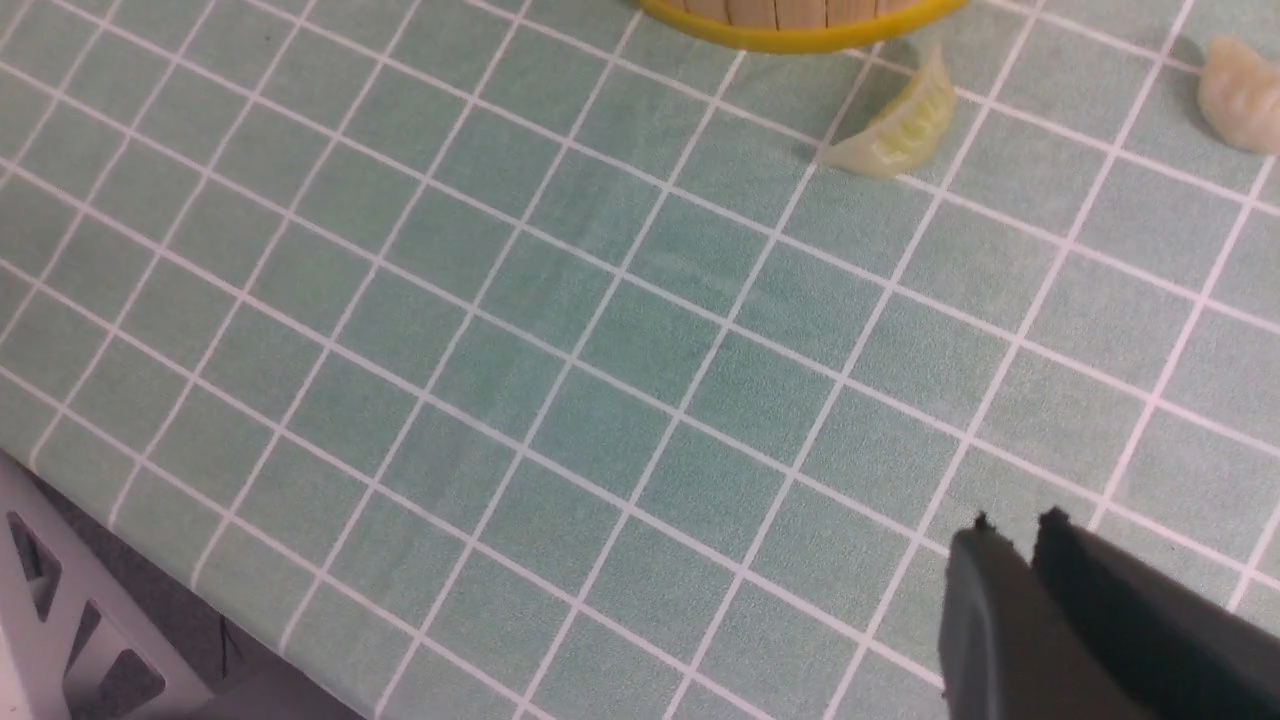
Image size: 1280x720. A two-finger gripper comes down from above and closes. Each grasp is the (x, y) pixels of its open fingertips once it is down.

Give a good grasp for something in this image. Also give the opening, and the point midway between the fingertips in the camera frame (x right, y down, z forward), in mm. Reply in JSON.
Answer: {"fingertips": [[866, 101], [944, 173]], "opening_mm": 41, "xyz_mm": [92, -90, 341]}

